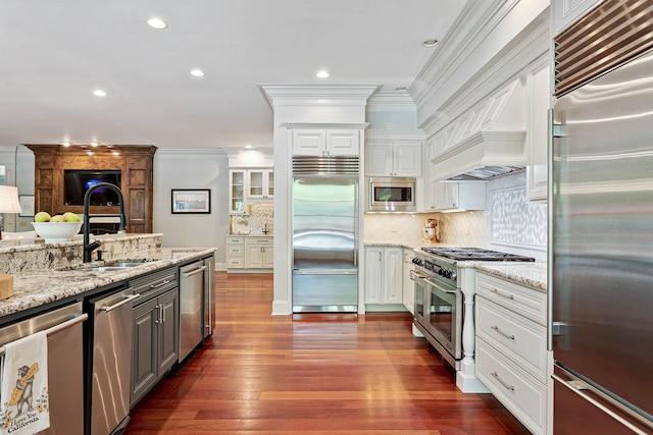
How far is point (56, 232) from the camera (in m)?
2.60
